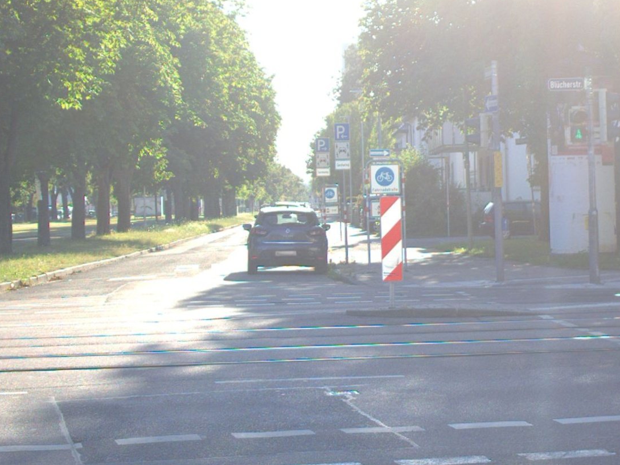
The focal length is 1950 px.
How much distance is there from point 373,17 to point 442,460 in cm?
4328

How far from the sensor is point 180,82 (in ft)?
230

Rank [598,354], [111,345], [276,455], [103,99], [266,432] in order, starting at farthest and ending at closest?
[103,99] → [111,345] → [598,354] → [266,432] → [276,455]

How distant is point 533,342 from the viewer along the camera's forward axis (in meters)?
18.1

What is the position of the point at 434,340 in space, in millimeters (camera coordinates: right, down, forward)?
(1195, 1028, 18694)

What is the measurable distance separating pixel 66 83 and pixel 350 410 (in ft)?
129

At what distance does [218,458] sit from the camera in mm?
11224

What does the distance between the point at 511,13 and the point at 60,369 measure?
27.2m

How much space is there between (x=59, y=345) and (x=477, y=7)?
25.1 m

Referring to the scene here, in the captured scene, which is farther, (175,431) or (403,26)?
(403,26)

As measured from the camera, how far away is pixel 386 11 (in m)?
53.6

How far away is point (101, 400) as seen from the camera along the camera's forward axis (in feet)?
46.6

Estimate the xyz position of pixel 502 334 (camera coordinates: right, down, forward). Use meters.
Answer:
(1.89, 1.00, 19.11)

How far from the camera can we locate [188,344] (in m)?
19.2

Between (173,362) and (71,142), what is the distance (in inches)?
2181

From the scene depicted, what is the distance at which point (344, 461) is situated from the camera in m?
10.9

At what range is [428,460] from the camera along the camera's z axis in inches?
434

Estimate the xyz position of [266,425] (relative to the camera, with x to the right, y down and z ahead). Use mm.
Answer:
(-275, 1219, 12420)

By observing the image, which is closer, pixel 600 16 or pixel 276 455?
pixel 276 455

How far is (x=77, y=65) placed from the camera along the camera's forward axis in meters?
54.3

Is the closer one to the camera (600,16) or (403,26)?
(600,16)

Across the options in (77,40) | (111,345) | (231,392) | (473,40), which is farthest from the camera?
(77,40)

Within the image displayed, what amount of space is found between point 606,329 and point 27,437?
334 inches
